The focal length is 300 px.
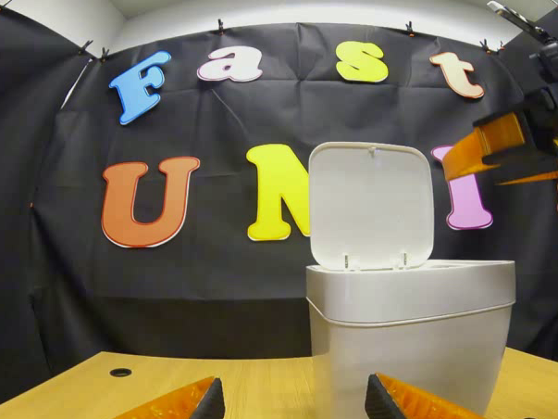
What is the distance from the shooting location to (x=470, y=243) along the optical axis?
762 mm

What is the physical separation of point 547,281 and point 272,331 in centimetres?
94.9

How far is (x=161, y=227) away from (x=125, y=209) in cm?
14.2

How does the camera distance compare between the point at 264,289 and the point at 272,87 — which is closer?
the point at 264,289

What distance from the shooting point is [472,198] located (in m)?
0.778

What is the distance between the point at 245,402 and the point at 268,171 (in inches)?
25.72

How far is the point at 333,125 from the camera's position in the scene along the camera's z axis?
0.875m

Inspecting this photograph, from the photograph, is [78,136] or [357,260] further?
[78,136]

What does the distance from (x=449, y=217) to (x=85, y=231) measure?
1.096 meters

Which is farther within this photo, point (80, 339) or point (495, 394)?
point (80, 339)

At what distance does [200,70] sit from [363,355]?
1072mm

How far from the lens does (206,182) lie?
825 mm

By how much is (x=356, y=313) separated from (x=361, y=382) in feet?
0.237

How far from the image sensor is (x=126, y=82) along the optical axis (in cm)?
92.2

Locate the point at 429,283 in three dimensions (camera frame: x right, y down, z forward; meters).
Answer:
(0.118, 0.061, 0.202)

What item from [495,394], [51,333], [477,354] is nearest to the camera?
[477,354]

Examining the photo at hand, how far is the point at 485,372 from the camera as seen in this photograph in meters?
0.191

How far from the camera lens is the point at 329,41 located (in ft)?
3.115

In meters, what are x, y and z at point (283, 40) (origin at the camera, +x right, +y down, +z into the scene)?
(0.004, -0.746, 0.966)

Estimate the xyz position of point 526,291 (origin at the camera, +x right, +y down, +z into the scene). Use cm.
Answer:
(82.0, 26.5, 69.2)

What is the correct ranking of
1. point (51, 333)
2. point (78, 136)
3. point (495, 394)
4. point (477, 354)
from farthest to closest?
point (78, 136)
point (51, 333)
point (495, 394)
point (477, 354)

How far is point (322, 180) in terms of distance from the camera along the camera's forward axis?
0.411 metres

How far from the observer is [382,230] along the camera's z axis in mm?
403
